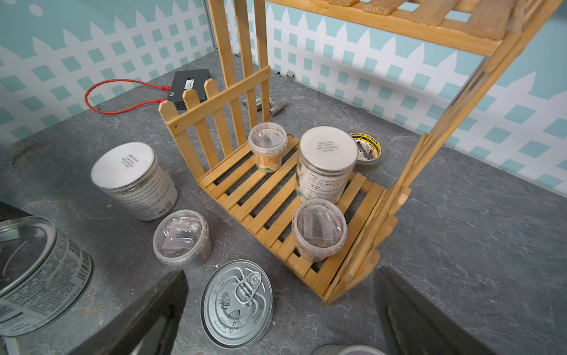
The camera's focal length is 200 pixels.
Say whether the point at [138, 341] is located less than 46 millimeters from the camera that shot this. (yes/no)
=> No.
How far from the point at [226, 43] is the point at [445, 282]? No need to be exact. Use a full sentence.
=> The vector from the point at [445, 282] to the point at [226, 43] has a length of 462 millimeters.
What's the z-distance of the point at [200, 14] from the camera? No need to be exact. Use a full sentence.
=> In this image, the depth of the point at [200, 14] is roughly 713 millimeters.
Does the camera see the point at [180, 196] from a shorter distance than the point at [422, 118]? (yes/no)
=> Yes.
